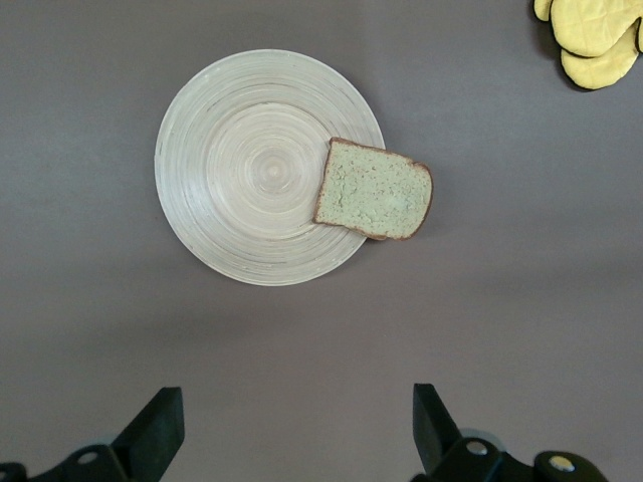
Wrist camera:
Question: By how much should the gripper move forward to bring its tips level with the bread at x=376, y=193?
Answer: About 13.4 inches.

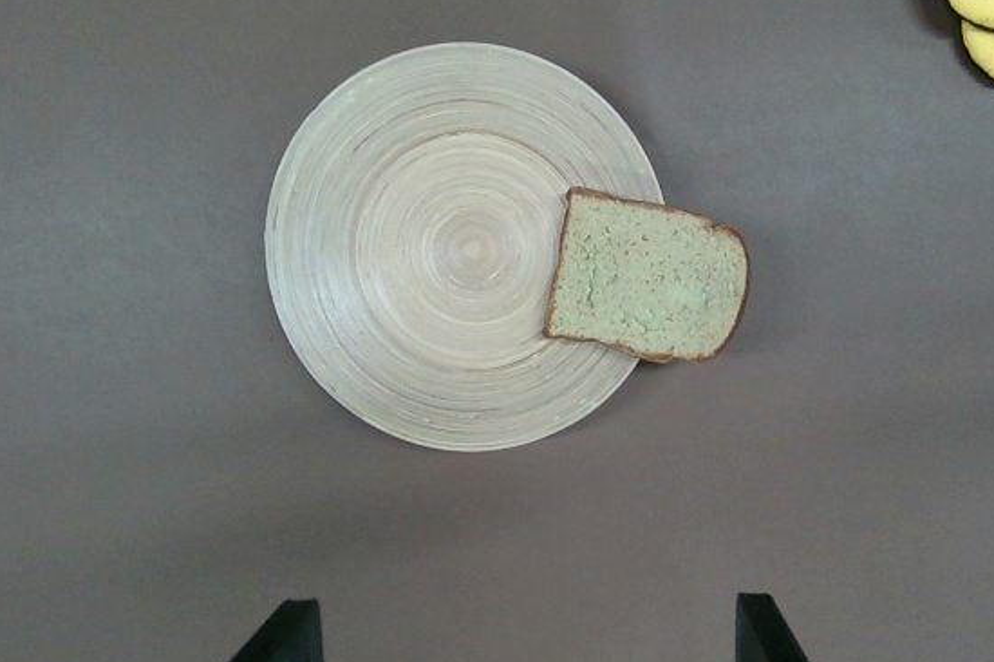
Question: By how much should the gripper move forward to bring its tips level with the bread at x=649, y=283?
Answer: About 13.9 inches.

